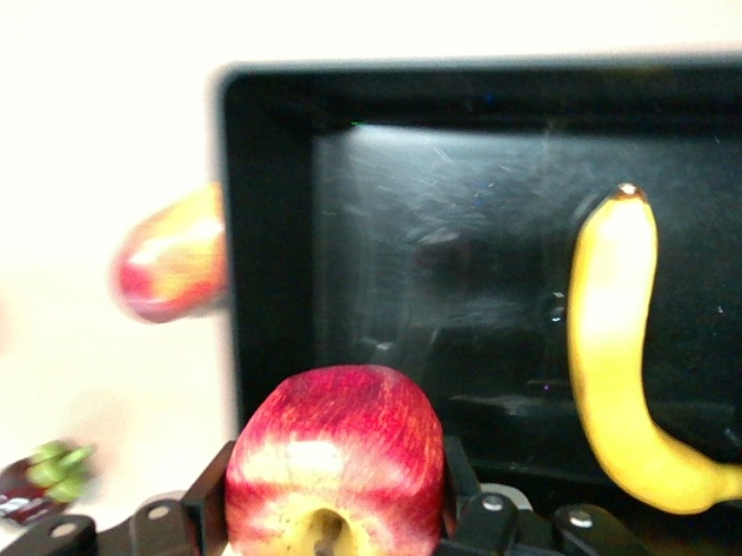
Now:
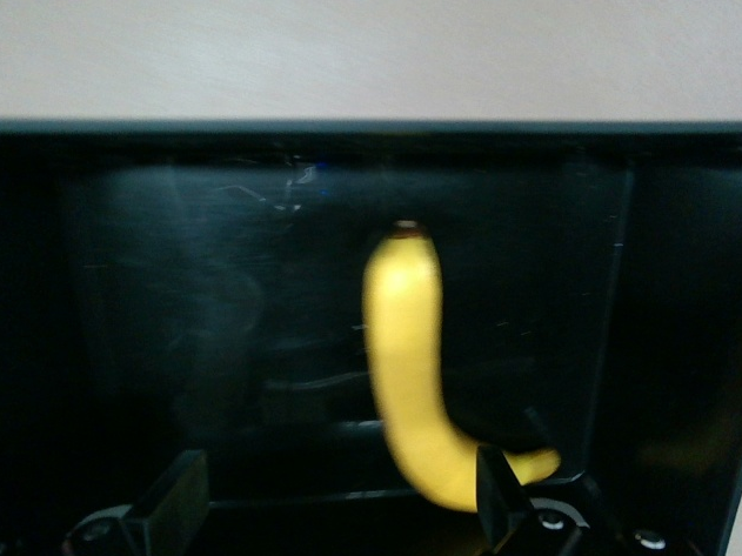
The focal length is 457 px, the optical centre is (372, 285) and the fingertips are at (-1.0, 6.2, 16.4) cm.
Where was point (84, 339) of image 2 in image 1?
[311, 274]
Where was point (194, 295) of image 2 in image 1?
[404, 247]
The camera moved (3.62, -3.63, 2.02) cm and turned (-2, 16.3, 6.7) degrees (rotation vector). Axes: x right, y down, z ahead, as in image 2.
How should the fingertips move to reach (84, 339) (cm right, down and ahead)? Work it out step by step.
Match in image 1: (311, 274)
Lens distortion: small
Corrected for the turn = (311, 274) rotated by (2, -16.3, -6.7) degrees = (168, 272)
Disparity in x = 168 - 84 = 84 px
Pixels from centre = 168 - 372 = -204 px
Depth = (focal length * move right - pixels from centre * move ahead) / disparity = (457 * 3.62 - (-204) * 2.02) / 84 = (1654.34 - (-412.08)) / 84 = 2066.42 / 84 = 24.6 cm
Right of the camera ~ -15.8 cm
Down from the camera ~ 2.9 cm
Offset = (right, down, depth) - fingertips = (-15.8, 2.9, 24.6) - (-1.0, 6.2, 16.4) = (-14.8, -3.3, 8.2) cm
Is that point where the fingertips would close? no
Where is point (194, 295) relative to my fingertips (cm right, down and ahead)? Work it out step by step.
Match in image 1: (404, 247)
Lens distortion: small
Corrected for the turn = (404, 247) rotated by (2, -16.3, -6.7) degrees = (267, 234)
Disparity in x = 267 - 194 = 73 px
Pixels from centre = 267 - 372 = -105 px
Depth = (focal length * move right - pixels from centre * move ahead) / disparity = (457 * 3.62 - (-105) * 2.02) / 73 = (1654.34 - (-212.1)) / 73 = 1866.44 / 73 = 25.6 cm
Right of the camera = (x - centre x) * depth / focal length = (194 - 372) * 25.6 / 457 = -10.0 cm
Down from the camera = (y - centre y) * depth / focal length = (295 - 285) * 25.6 / 457 = 0.6 cm
Offset = (right, down, depth) - fingertips = (-10.0, 0.6, 25.6) - (-1.0, 6.2, 16.4) = (-9.0, -5.6, 9.2) cm
Is that point where the fingertips would close? no
